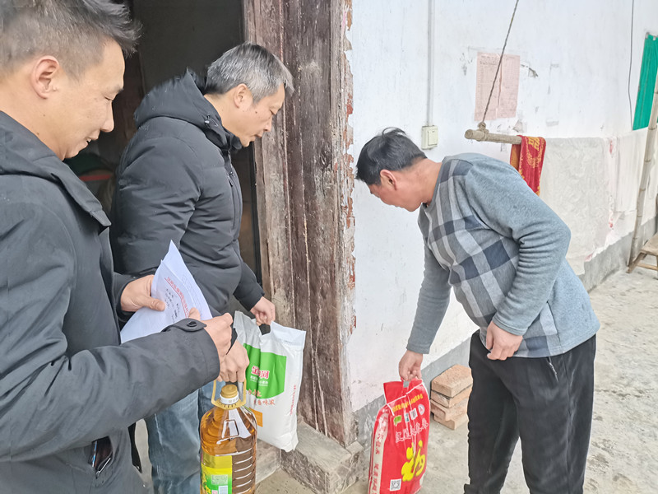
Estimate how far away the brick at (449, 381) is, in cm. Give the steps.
Edges: (431, 390), (468, 367)
True size ≈ 22.5 cm
Size in the image = √((468 − 431)² + (390 − 367)²) = 44 px
Focal length ≈ 490 px
Depth = focal length × true size / size in the image = 490 × 22.5 / 44 = 250.6 cm
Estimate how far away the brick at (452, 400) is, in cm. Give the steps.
Edges: (430, 396), (470, 392)
True size ≈ 20.6 cm
Size in the image = √((470 − 430)² + (396 − 392)²) = 40 px
Depth = focal length × true size / size in the image = 490 × 20.6 / 40 = 252.3 cm
